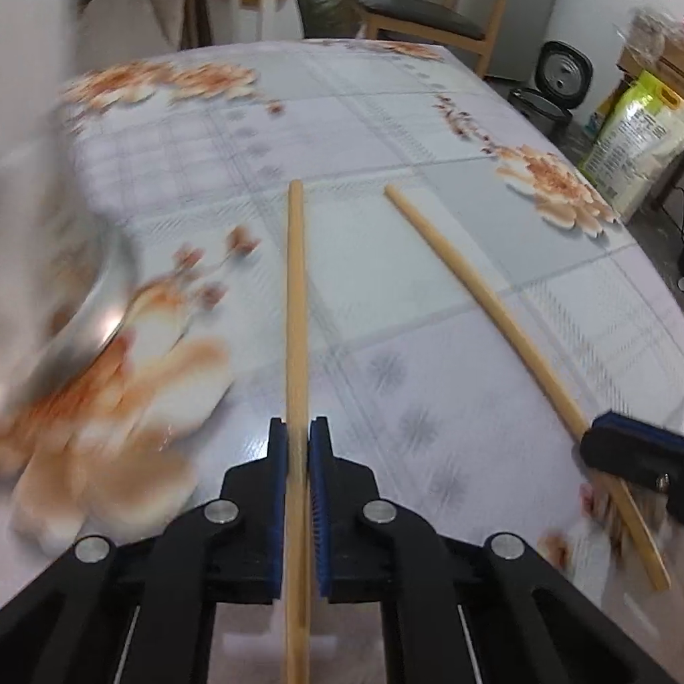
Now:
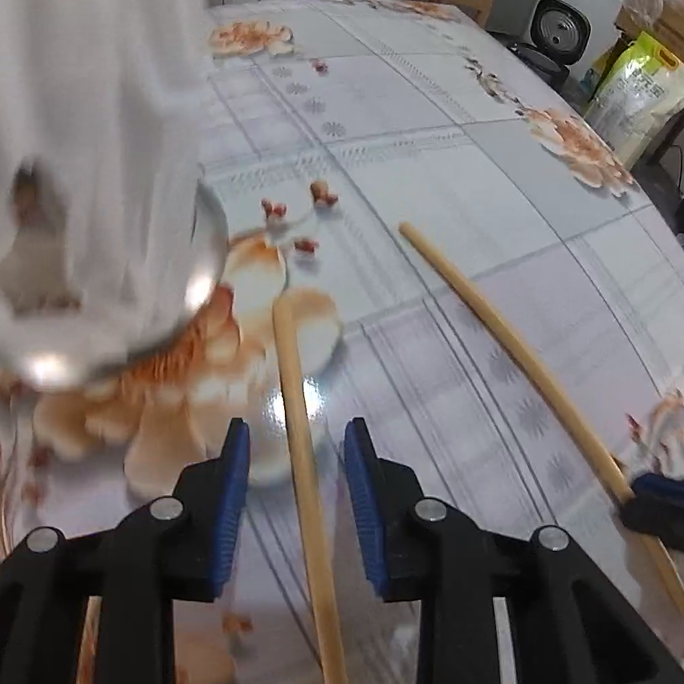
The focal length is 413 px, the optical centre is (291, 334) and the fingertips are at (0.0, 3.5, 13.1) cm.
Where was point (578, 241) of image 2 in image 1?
[536, 287]
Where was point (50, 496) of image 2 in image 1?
out of view
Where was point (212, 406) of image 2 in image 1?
[92, 448]
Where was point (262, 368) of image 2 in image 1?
[144, 416]
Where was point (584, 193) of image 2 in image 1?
[552, 235]
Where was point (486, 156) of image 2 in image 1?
[438, 198]
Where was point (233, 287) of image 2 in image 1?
[132, 334]
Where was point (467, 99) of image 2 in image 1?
[430, 138]
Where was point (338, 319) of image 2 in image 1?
[229, 372]
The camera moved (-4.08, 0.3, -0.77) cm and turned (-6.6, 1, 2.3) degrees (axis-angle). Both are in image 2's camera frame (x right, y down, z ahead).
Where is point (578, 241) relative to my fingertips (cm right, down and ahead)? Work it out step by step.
Same point in image 1: (536, 287)
Lens distortion: too large to triangulate
Estimated depth ~ 18.1 cm
Right of the camera ~ 15.7 cm
Down from the camera ~ -5.1 cm
Offset = (right, down, depth) - fingertips = (15.7, -5.1, 18.1) - (0.0, 3.5, 13.1) = (15.7, -8.6, 5.0) cm
Between the fingers? no
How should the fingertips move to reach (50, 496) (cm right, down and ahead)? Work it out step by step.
Same point in image 1: out of view, so can't triangulate
Estimated depth ~ 11.4 cm
Right of the camera ~ -8.1 cm
Down from the camera ~ 5.5 cm
Offset = (right, down, depth) - fingertips = (-8.1, 5.5, 11.4) - (0.0, 3.5, 13.1) = (-8.1, 2.0, -1.7) cm
Between the fingers? no
